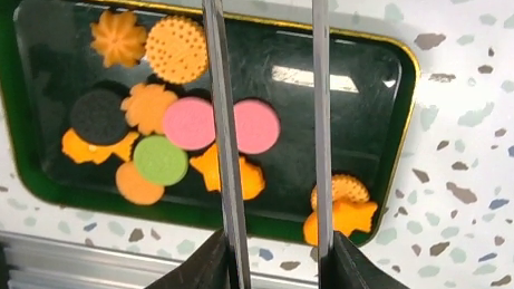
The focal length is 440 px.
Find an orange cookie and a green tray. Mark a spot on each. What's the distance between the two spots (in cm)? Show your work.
Orange cookie: at (176, 47), depth: about 31.6 cm
Green tray: at (47, 63), depth: about 34.4 cm
Difference in the image plane: about 11.0 cm
Depth difference = 34.4 - 31.6 = 2.8 cm
Straight-line distance = sqrt(difference in the image plane^2 + depth difference^2) = sqrt(11.0^2 + 2.8^2) = 11.4 cm
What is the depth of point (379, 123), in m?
0.344
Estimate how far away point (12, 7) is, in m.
0.320
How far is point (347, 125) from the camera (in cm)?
34.7
